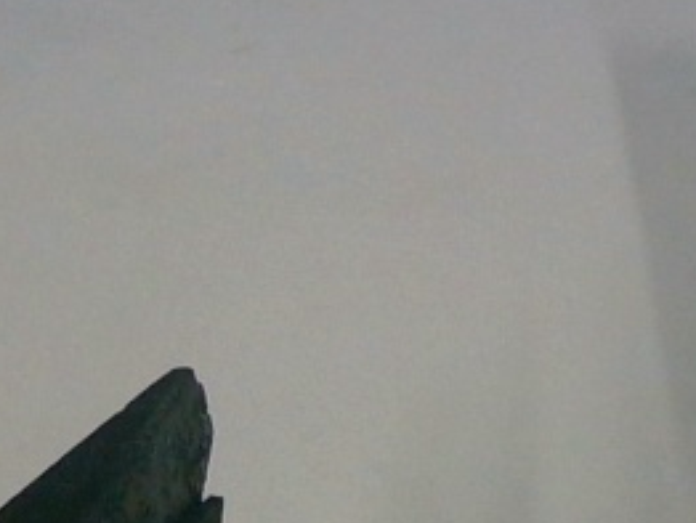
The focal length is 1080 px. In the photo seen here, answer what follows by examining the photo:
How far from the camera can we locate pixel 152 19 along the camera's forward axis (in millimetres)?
527

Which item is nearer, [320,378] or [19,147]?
[320,378]

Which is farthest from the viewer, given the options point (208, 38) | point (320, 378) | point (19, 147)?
point (208, 38)

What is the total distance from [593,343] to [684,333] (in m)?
0.027

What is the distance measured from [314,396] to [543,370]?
0.063m

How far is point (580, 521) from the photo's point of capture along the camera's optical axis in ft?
0.852

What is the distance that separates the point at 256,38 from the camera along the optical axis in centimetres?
50.2

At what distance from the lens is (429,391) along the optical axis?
302mm

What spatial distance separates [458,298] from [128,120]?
18.2cm

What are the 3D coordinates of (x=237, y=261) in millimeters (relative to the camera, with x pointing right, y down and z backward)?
(-34, -1, -364)

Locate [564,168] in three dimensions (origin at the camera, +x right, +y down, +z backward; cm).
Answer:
(7.9, -3.4, -38.9)

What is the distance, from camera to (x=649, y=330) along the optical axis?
1.019 ft

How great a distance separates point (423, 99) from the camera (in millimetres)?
443

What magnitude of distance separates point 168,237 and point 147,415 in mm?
288

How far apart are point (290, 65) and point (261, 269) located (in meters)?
0.151

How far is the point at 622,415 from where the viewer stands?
28.5cm

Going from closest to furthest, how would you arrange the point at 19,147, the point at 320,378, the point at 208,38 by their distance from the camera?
the point at 320,378 < the point at 19,147 < the point at 208,38

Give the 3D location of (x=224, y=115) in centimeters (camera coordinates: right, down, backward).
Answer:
(-4.9, -6.0, -44.9)

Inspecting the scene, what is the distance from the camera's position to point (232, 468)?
0.949 ft

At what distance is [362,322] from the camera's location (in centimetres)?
33.1

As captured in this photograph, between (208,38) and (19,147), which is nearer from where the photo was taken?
(19,147)

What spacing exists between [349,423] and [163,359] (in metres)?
0.063
